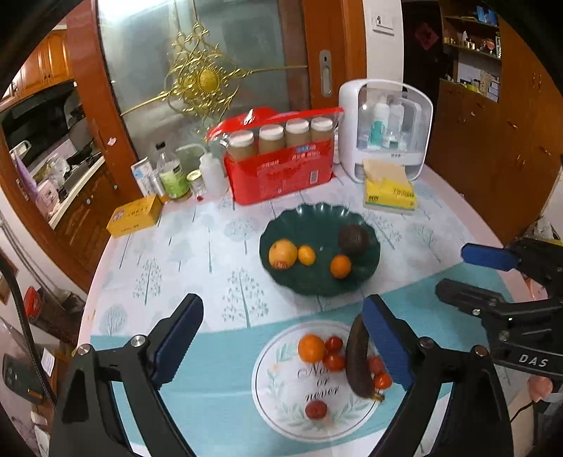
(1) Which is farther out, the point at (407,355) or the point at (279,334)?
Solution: the point at (279,334)
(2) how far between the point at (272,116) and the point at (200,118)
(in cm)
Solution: about 27.7 cm
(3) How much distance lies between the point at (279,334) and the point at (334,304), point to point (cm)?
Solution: about 10.8 cm
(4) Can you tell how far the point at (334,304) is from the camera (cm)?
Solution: about 35.6 cm
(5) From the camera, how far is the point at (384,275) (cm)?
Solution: about 37.9 cm
